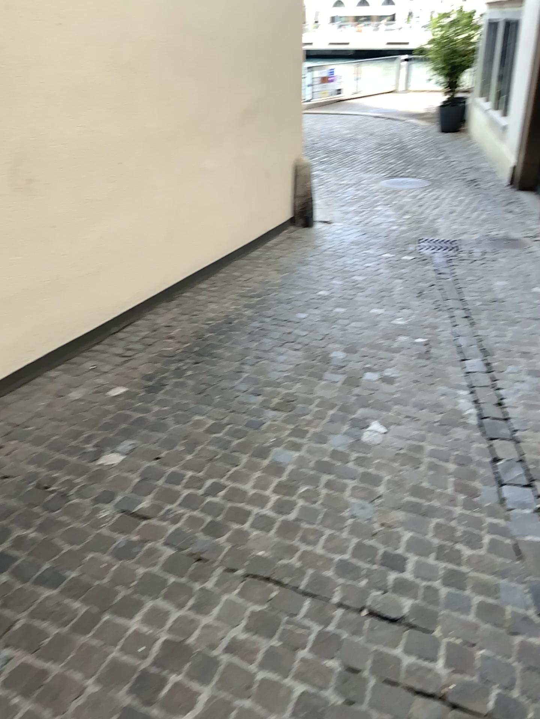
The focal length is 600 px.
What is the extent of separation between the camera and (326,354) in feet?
11.8

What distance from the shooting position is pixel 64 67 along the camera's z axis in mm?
3037

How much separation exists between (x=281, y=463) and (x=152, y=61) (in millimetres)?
2677

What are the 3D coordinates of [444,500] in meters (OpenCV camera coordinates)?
(0.69, 0.59, 2.36)

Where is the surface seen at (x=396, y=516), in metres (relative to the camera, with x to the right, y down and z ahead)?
(0.48, 0.62, 2.26)

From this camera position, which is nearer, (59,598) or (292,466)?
(59,598)

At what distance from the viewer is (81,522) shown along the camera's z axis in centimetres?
218

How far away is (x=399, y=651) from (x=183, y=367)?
6.58 feet

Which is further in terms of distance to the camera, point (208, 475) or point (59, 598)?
point (208, 475)

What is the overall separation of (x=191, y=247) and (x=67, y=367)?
165 centimetres

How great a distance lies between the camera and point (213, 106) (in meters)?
4.58

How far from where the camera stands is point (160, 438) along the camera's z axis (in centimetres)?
270

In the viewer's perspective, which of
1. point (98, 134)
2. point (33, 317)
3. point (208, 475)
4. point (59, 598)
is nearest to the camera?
point (59, 598)

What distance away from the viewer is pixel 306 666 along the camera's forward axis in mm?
1658

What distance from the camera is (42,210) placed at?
3068mm

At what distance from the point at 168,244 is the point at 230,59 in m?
1.64

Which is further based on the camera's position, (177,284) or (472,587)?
(177,284)

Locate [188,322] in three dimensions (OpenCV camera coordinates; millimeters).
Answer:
(-529, -189, 3939)

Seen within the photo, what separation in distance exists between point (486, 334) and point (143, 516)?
2650mm

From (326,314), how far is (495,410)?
4.84 feet

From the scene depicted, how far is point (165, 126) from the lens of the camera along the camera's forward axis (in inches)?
157

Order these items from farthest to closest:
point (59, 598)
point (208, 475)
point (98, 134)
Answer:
point (98, 134) > point (208, 475) > point (59, 598)

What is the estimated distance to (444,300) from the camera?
453 centimetres
